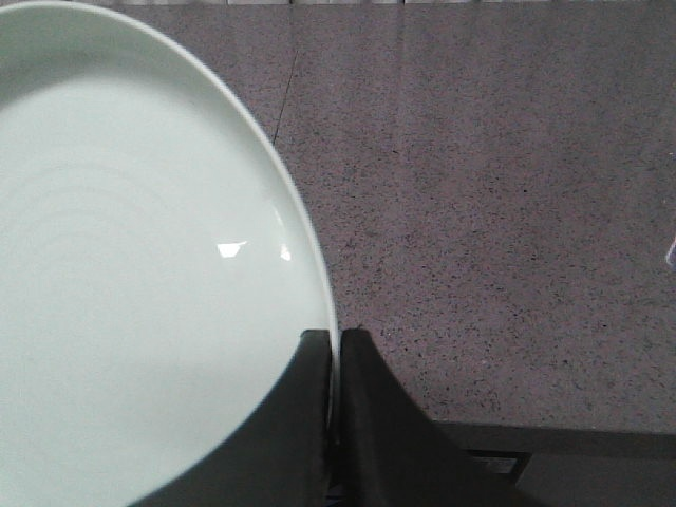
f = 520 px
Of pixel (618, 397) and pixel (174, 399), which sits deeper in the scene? pixel (618, 397)
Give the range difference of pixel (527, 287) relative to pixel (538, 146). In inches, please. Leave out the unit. -4.8
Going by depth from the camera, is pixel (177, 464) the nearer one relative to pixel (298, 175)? yes
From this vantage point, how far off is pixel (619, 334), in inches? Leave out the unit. 13.6
